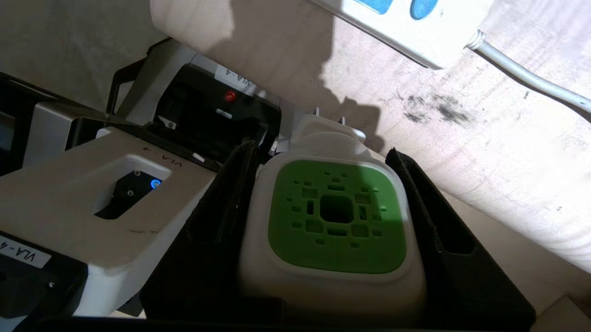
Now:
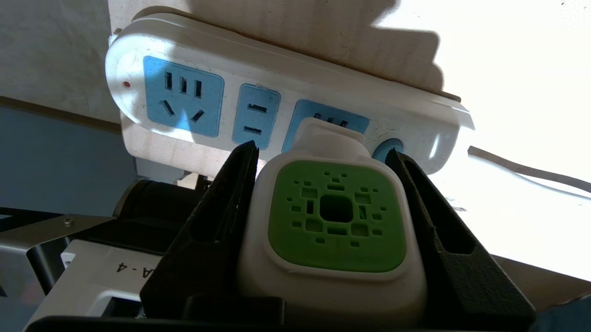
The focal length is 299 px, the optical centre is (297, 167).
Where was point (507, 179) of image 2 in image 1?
[511, 78]
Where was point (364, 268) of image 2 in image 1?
on the gripper
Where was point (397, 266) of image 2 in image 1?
on the gripper
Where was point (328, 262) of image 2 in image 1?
on the gripper
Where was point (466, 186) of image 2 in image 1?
[474, 82]
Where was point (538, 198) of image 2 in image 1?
[537, 107]
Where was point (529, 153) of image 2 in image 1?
[530, 49]
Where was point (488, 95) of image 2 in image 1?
out of view
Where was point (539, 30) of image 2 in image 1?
out of view
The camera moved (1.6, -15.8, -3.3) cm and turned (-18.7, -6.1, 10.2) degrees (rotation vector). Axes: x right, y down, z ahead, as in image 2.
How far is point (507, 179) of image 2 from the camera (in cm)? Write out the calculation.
Same point in image 1: (511, 78)
Lens distortion: small
Without the rotation = (511, 78) rotated by (18.7, 6.1, -10.2) degrees = (582, -117)
Shift in y = -117 - 179 = -296 px
Pixels from centre = -117 - 167 = -284 px
Depth = (focal length * move down - pixels from centre * move ahead) / shift = (299 * (-15.8) - (-284) * (-3.3)) / (-296) = (-4724.2 - 937.2) / (-296) = -5661.4 / (-296) = 19.1 cm
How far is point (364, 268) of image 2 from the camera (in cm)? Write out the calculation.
Same point in image 1: it moves with the camera, so can't triangulate
Depth by eye ~ 7.6 cm
